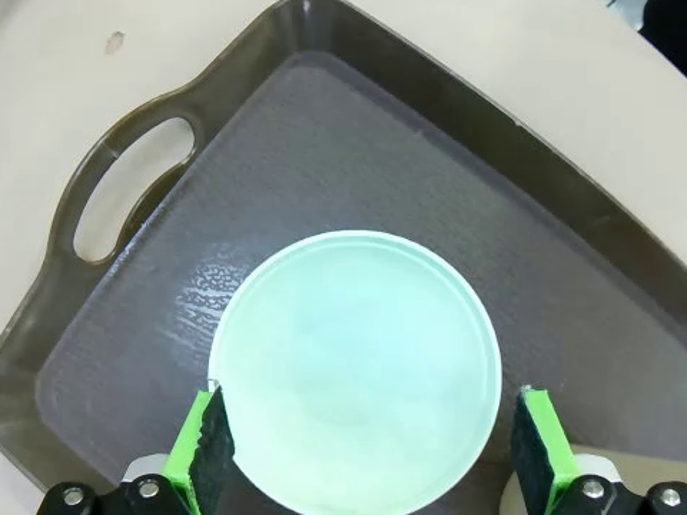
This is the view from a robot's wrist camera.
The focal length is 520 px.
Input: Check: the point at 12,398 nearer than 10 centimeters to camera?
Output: nope
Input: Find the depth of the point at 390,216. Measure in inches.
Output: The range from the camera to the point at 390,216 is 10.0 inches.
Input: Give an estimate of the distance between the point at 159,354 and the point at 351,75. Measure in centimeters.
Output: The point at 351,75 lies at a distance from the point at 159,354 of about 17.2 centimeters.
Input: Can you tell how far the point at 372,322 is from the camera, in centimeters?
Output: The point at 372,322 has a depth from the camera of 19.3 centimeters.
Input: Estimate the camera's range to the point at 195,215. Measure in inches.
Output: Looking through the camera, the point at 195,215 is about 9.7 inches away.
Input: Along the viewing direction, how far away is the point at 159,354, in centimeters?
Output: The camera is separated from the point at 159,354 by 23.5 centimeters.
